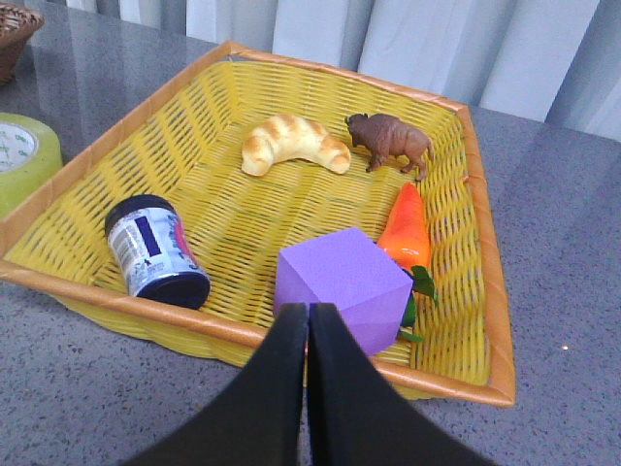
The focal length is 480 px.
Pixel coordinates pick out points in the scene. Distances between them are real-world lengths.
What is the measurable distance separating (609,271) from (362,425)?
0.47 metres

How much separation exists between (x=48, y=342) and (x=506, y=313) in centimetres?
27.7

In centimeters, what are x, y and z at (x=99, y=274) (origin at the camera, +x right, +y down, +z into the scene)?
(-14.0, 3.5, 32.3)

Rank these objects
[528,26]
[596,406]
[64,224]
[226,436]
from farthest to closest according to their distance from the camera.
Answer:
[528,26]
[596,406]
[64,224]
[226,436]

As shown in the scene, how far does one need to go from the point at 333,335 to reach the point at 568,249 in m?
0.44

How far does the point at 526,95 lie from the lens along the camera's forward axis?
68.3 cm

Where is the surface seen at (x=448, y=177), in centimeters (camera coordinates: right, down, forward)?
(13.1, -4.1, 44.5)

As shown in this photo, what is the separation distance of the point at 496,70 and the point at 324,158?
349 millimetres

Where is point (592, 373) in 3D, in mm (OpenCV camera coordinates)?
(207, 110, 350)

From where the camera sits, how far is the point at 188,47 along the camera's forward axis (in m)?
0.68

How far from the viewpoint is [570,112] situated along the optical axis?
0.70 metres

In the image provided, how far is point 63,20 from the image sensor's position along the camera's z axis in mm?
677

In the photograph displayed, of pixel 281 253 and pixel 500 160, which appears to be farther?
pixel 500 160

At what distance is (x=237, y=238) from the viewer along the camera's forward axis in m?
0.39

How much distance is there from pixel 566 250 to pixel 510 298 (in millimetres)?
109

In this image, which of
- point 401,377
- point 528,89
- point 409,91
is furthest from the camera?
point 528,89

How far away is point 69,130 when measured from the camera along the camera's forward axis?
47.7cm

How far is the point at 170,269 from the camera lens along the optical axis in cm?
27.8

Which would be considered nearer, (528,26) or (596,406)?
(596,406)

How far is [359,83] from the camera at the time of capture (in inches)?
20.88

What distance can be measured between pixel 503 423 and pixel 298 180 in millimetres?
265

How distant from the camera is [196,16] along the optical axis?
720mm
